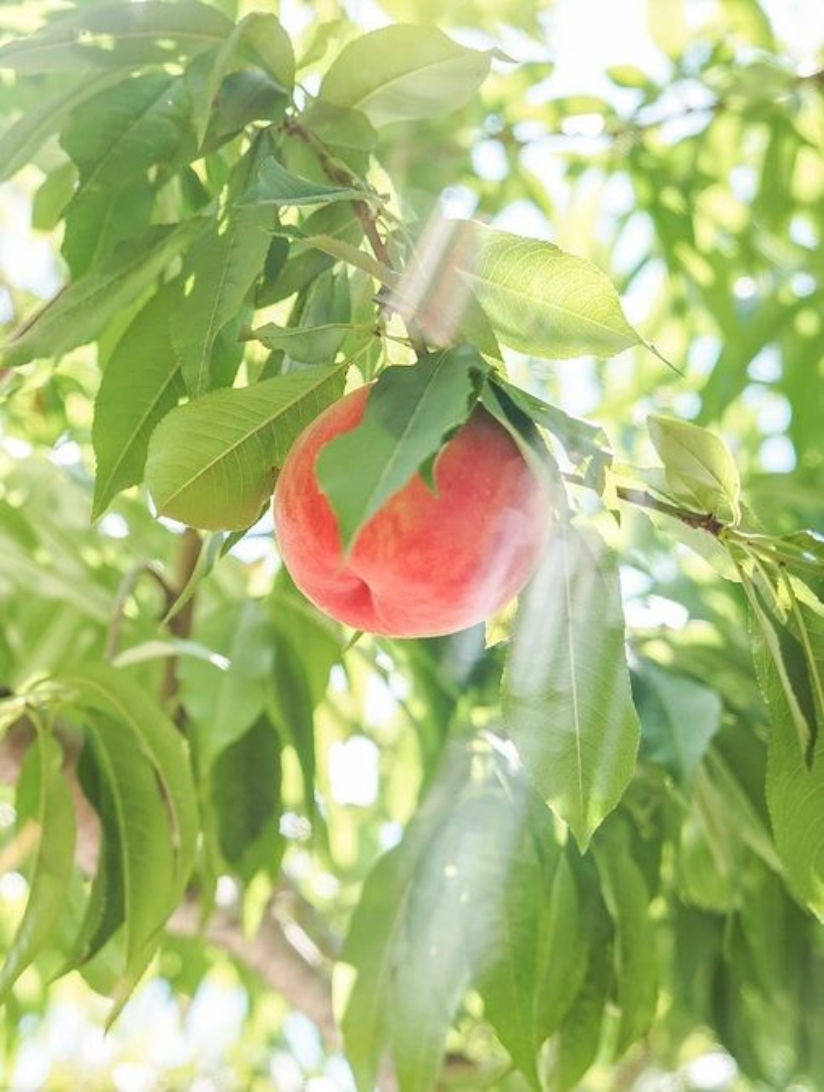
the green leaf near (572, 683) range from camera (centimetres): 60
the thin twig near (659, 507) z distance from camera (centimetres): 62
straight-line distance the green leaf near (572, 683) to the thin twig near (659, 507) (centimetres): 6
greater camera distance (the spot at pixel (394, 385), the spot at pixel (612, 890)): spot at pixel (612, 890)
